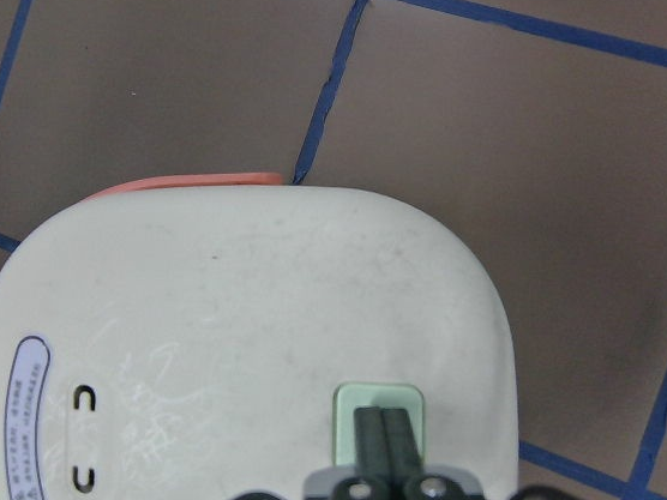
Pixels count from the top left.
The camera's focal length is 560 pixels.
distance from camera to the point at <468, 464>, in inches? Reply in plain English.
6.1 inches from the camera.

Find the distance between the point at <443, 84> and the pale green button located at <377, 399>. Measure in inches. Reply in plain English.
Looks like 9.4 inches.

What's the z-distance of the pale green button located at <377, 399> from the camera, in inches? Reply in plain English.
It's roughly 6.2 inches from the lens.

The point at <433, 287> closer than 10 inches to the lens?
yes

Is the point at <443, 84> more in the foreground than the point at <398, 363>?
no

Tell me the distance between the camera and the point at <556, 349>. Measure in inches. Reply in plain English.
About 12.7 inches from the camera.

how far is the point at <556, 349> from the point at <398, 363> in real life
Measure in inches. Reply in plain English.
Close to 7.9 inches.

